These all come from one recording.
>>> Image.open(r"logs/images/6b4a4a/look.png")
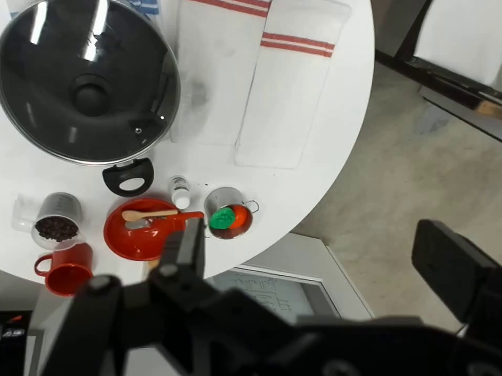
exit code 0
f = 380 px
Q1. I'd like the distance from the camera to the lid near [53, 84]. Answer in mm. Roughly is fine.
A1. approx. 520 millimeters

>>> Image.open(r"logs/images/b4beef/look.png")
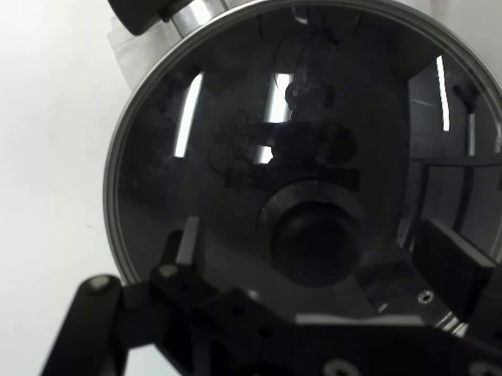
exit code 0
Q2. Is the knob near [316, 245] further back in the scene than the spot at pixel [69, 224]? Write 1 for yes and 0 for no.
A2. 0

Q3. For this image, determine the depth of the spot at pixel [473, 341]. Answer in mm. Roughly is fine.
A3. approx. 85 millimeters

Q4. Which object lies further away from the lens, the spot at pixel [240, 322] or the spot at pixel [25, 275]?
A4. the spot at pixel [25, 275]

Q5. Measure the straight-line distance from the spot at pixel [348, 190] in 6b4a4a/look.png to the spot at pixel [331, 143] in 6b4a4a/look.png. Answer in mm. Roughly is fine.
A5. approx. 980 millimeters

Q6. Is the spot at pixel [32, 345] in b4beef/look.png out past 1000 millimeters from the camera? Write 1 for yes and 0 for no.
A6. 0

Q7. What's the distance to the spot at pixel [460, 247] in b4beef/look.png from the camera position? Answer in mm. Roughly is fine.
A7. approx. 135 millimeters

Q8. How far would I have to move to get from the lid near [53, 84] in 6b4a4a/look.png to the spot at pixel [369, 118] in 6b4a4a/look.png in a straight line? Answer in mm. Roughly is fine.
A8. approx. 1303 millimeters

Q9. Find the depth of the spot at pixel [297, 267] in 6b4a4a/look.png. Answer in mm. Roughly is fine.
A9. approx. 1562 millimeters

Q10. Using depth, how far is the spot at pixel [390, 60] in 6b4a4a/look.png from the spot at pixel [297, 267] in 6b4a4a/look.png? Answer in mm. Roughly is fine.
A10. approx. 847 millimeters

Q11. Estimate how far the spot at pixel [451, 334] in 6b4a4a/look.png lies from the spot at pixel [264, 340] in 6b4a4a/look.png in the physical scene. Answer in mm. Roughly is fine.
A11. approx. 49 millimeters

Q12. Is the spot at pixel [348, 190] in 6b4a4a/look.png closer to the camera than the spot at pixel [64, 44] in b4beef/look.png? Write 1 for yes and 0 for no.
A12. 0

